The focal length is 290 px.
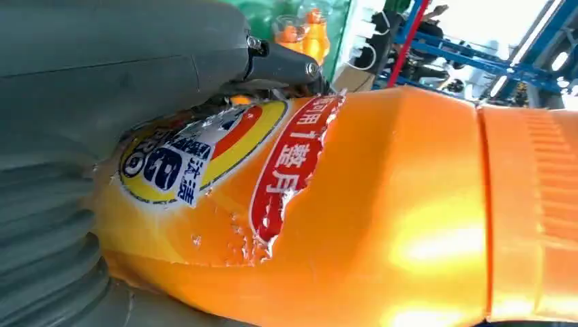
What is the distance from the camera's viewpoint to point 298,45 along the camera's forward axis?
1.692 ft
